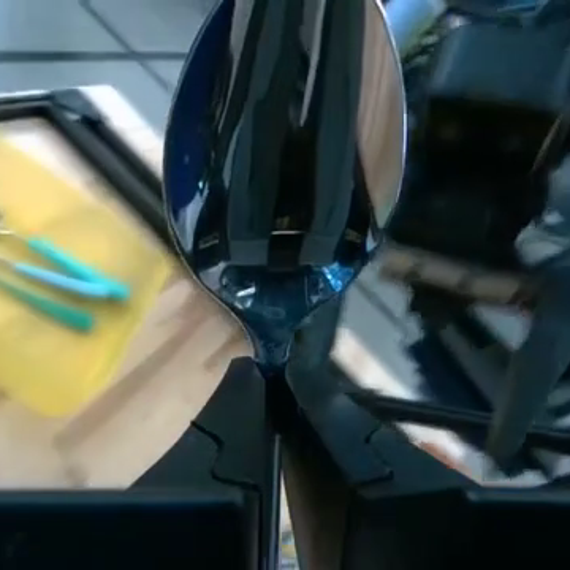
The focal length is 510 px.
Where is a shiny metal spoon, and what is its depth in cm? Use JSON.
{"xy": [284, 155], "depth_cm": 9.2}
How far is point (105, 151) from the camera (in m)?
0.651
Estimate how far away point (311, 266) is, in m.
0.098
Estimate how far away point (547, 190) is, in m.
0.197
